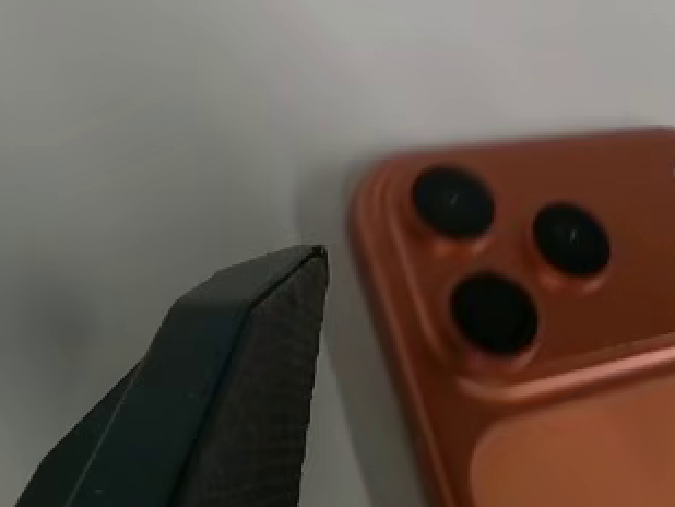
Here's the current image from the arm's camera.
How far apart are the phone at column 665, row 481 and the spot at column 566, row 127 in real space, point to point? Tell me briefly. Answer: Around 70 millimetres.
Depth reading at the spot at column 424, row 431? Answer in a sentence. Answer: The spot at column 424, row 431 sits about 125 millimetres away.
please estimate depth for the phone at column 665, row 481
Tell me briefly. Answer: Roughly 125 millimetres from the viewpoint.
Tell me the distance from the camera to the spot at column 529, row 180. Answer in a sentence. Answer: That's 144 millimetres.
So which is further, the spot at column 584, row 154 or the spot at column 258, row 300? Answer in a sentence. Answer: It would be the spot at column 584, row 154.
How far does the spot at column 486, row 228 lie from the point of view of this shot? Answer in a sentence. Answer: I'd estimate 136 millimetres.
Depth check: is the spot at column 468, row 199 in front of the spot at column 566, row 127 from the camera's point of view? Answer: Yep.
